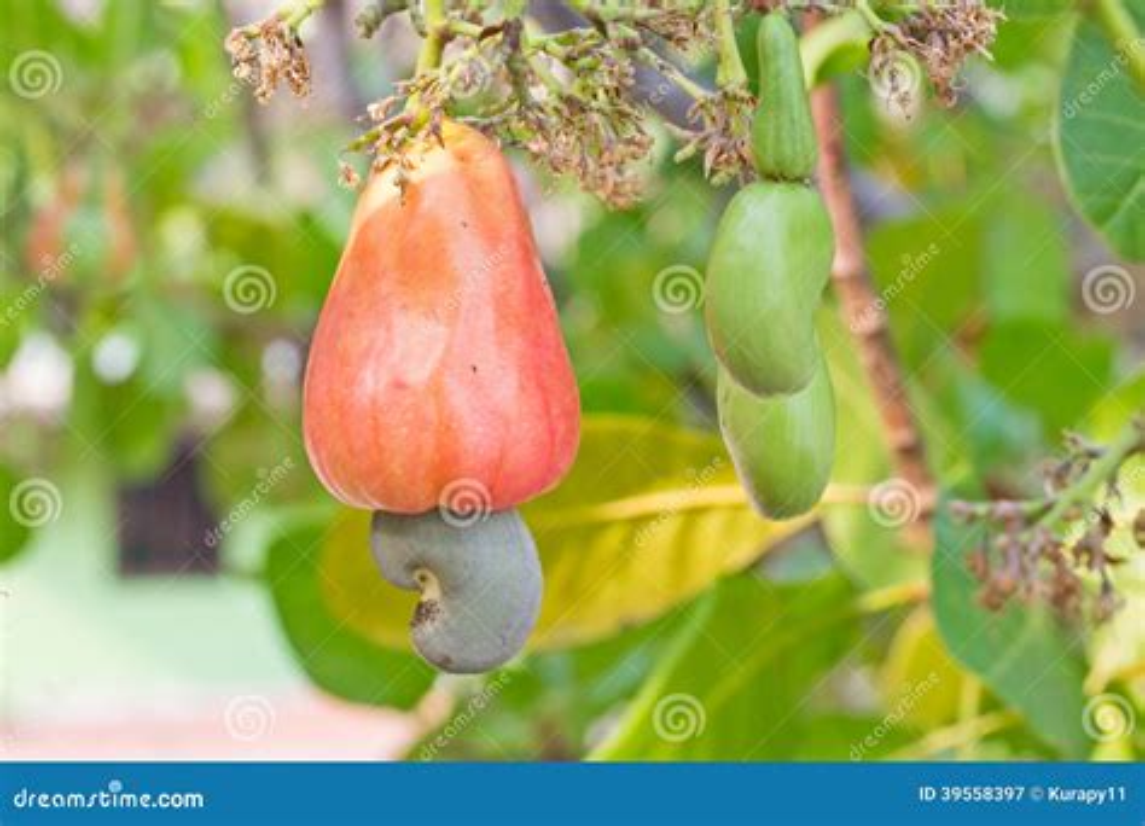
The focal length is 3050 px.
With the gripper opened to 0.04 metres, will the green unripe cashew fruit seen at (769, 286) fit between the fingers?
A. No
B. Yes
B
Measure the red cashew apple for me, longest side.
A. 0.072 metres
B. 0.036 metres
A
Estimate the red cashew apple's real width, not how big it looks in the image.
A. 0.047 metres
B. 0.078 metres
A
how big is the green unripe cashew fruit seen at (769, 286) lengthwise
A. 0.157 metres
B. 0.038 metres
C. 0.098 metres
D. 0.061 metres
B
Width across the dried flower cluster seen at (269, 59), please. Measure in m.
0.014 metres
Which is more close to camera, the red cashew apple or the tree branch seen at (865, 303)?
A. the tree branch
B. the red cashew apple
B
